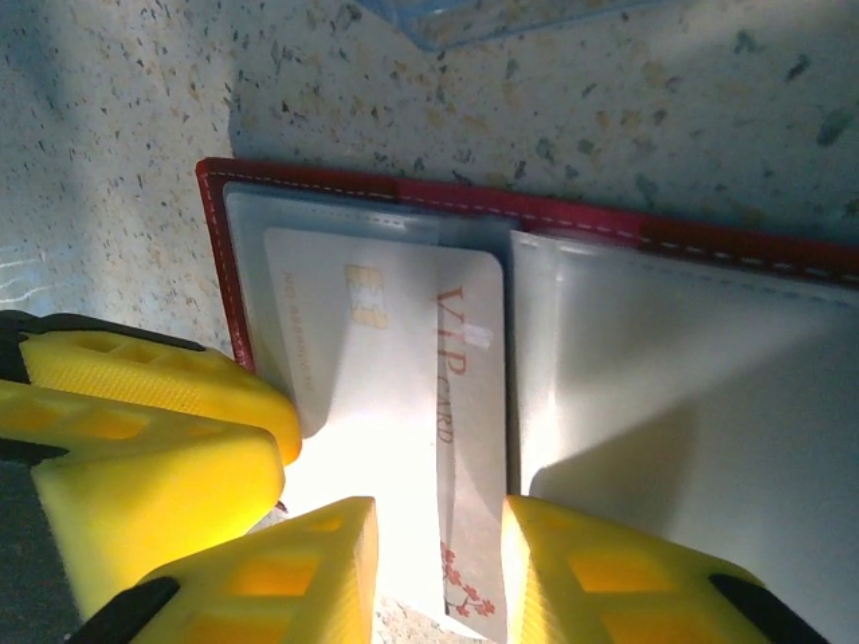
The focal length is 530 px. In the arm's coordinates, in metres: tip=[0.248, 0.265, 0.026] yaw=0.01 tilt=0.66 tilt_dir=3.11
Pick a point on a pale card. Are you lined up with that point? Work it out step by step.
Pale card: at (389, 389)
Going straight down, the gripper lands at: (471, 490)
Error right in the picture ≈ -0.020 m
Error up in the picture ≈ 0.016 m
Picture right, in the arm's axes = (cos(yaw), sin(yaw)) = (cos(0.01), sin(0.01)) = (1.000, 0.010)
Picture up, in the arm's axes = (-sin(yaw), cos(yaw)) = (-0.010, 1.000)
Move = error right * picture right + error up * picture up = -0.020 * (1.000, 0.010) + 0.016 * (-0.010, 1.000) = (-0.020, 0.016) m
New position = tip + move = (0.248, 0.265) + (-0.020, 0.016) = (0.228, 0.281) m
Length of the move = sqrt((-0.020)^2 + 0.016^2) = 0.026 m
Lined up (within 0.02 m)? 0.026 >= 0.02, so no
